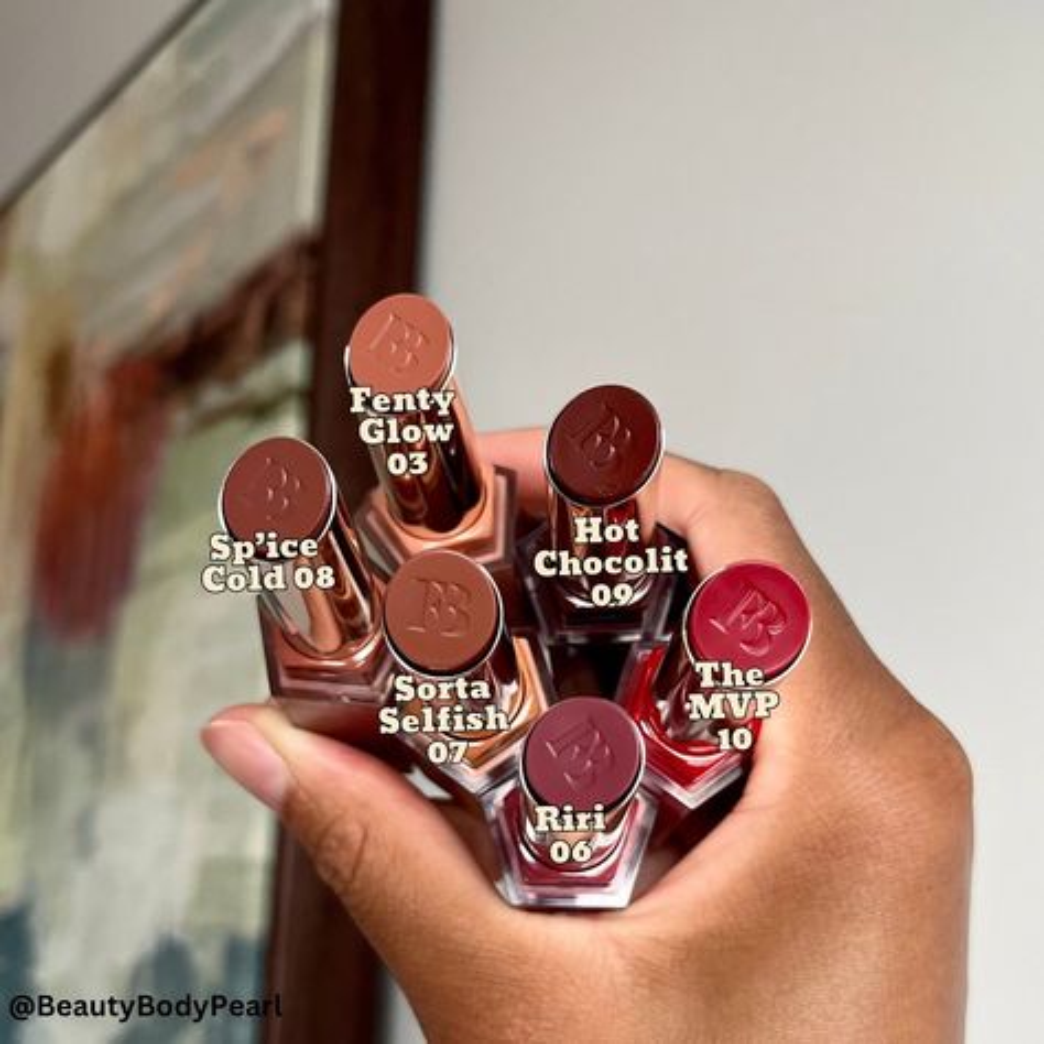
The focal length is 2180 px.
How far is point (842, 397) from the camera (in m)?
0.39
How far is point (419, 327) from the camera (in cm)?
28.4
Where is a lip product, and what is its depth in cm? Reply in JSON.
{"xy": [320, 611], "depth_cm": 28.9}
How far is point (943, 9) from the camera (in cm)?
38.9
